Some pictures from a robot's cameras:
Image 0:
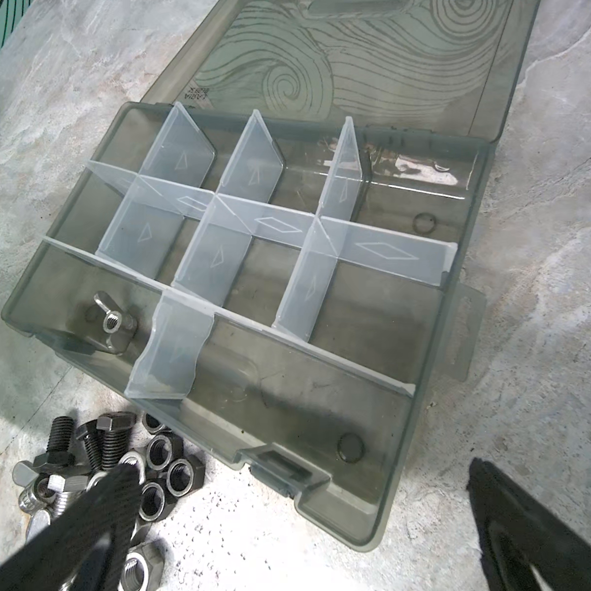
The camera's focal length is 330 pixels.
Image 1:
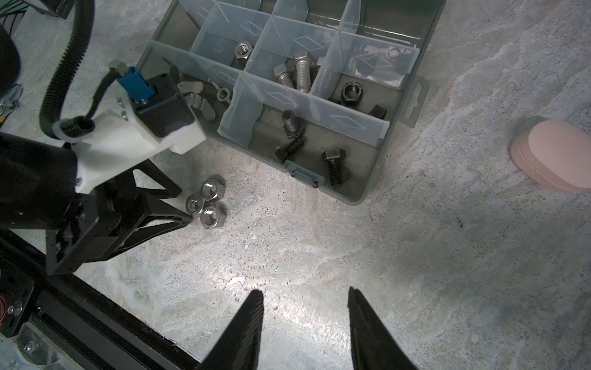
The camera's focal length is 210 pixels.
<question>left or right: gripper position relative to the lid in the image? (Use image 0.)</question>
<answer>left</answer>
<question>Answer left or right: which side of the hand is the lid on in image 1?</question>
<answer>right</answer>
